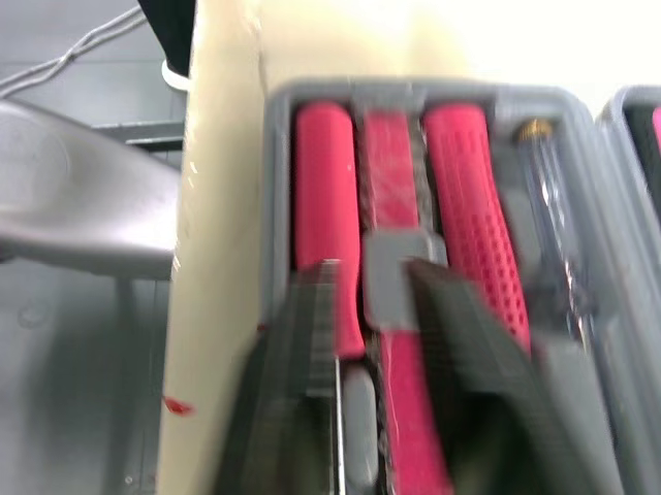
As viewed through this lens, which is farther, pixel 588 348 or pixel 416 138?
pixel 416 138

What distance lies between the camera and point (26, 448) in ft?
2.50

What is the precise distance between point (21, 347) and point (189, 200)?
90.5 cm

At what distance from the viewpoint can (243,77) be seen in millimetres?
173

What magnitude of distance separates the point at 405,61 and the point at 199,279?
124mm

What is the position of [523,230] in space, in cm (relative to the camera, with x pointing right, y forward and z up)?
(6.6, 13.8, 0.5)

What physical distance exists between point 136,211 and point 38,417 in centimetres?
74.6

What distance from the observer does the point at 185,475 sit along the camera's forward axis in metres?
0.12

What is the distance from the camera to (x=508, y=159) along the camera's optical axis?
147 millimetres

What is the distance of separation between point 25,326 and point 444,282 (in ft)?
3.31

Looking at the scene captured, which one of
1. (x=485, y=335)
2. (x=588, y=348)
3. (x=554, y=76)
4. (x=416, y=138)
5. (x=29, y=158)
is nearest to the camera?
(x=485, y=335)

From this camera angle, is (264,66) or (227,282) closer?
(227,282)

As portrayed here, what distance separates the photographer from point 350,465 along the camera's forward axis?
0.11 m

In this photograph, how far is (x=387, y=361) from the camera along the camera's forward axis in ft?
0.38

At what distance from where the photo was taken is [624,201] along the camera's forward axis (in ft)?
0.45

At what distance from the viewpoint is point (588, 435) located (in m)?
0.11

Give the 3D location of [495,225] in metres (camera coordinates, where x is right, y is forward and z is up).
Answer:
(0.052, 0.129, 0.006)

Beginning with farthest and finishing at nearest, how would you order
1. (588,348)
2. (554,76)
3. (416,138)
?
(554,76)
(416,138)
(588,348)

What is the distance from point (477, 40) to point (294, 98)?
9.0 cm

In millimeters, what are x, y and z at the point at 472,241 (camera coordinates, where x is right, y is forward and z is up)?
(45, 127, 1)

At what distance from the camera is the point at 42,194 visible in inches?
9.53

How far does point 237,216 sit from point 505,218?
9.5 cm
